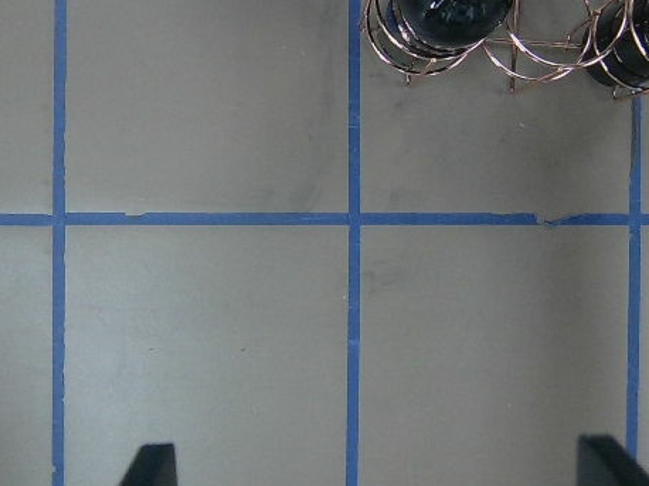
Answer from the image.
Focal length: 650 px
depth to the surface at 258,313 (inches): 22
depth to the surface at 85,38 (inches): 21
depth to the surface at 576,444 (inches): 22
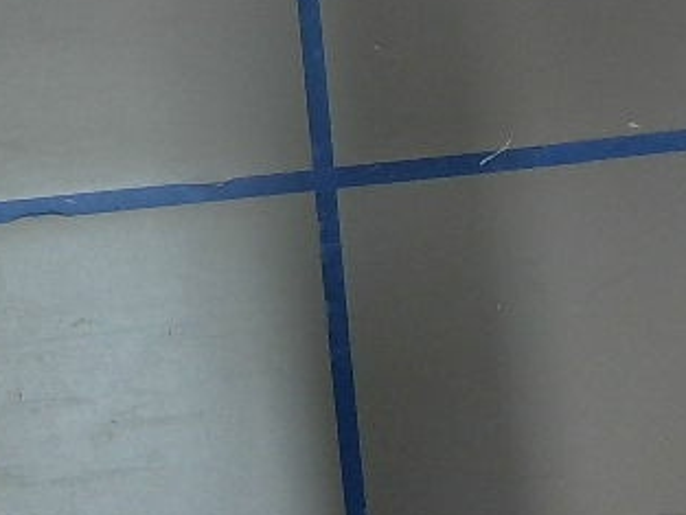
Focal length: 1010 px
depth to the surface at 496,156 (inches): 19
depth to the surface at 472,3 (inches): 18
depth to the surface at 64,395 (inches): 19
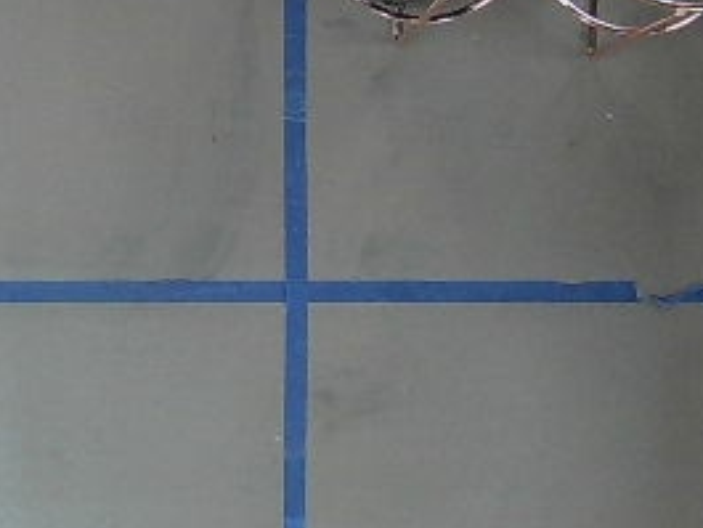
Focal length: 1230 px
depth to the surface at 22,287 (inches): 21
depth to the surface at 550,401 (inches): 22
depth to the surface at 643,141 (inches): 22
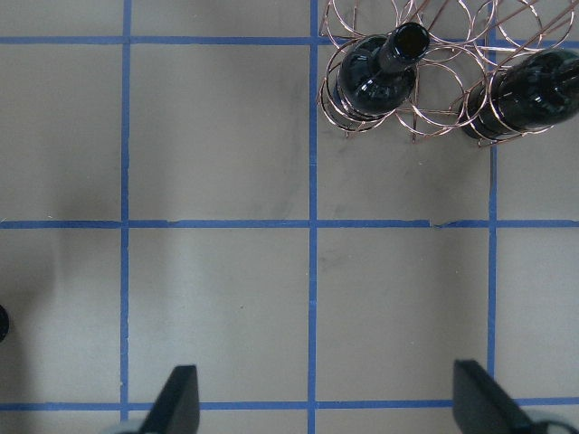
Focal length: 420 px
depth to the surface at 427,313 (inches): 22
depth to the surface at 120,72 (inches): 21
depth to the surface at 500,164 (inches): 22
